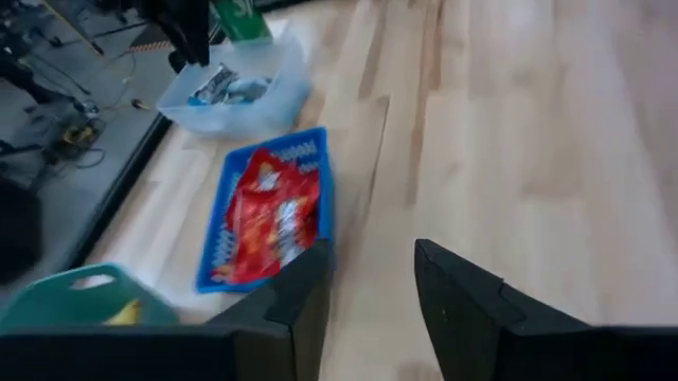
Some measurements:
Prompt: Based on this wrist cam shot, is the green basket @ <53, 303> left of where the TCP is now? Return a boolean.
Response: true

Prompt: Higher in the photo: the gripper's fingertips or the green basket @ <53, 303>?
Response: the gripper's fingertips

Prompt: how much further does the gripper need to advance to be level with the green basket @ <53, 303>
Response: 6.8 in

